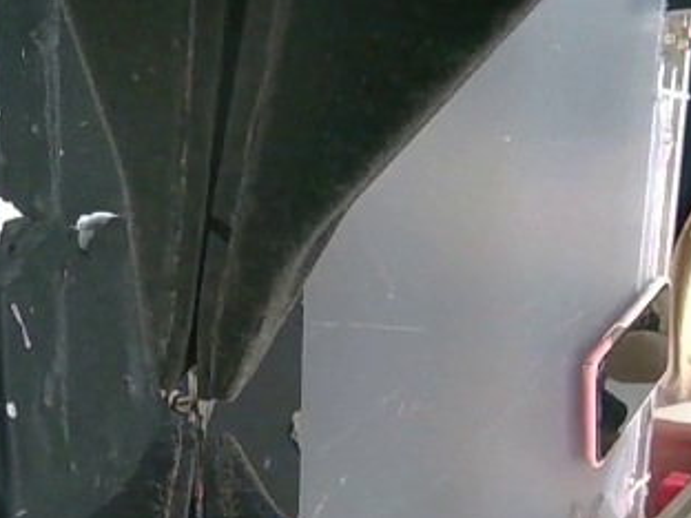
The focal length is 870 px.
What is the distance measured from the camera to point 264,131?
70mm

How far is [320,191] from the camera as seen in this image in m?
0.074

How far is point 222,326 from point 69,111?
137mm

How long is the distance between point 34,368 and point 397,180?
17.6 centimetres

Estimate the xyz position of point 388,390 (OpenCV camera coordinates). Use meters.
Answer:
(0.017, 0.053, 0.353)

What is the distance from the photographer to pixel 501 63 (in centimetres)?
41.5

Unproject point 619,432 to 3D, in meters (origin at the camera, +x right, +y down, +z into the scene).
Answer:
(0.174, 0.113, 0.583)

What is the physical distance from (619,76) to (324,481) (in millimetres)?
338

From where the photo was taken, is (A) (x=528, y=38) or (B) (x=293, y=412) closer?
(B) (x=293, y=412)

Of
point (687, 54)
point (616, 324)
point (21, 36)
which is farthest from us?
point (687, 54)

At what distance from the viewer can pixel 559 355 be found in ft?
1.672

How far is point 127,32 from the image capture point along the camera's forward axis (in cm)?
6.7

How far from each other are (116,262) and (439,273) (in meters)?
0.181

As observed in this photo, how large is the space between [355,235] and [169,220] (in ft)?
0.785

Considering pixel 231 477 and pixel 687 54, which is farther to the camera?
pixel 687 54

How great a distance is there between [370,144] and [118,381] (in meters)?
0.182

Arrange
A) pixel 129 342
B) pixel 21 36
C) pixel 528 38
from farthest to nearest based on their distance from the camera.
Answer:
pixel 528 38
pixel 129 342
pixel 21 36

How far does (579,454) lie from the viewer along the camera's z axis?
0.557 m

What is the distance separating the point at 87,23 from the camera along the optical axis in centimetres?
6.7

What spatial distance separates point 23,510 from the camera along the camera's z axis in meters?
0.208

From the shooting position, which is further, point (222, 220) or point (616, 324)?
point (616, 324)

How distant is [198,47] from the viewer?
0.217ft

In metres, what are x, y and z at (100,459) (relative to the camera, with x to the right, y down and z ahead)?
(-0.067, 0.055, 0.229)
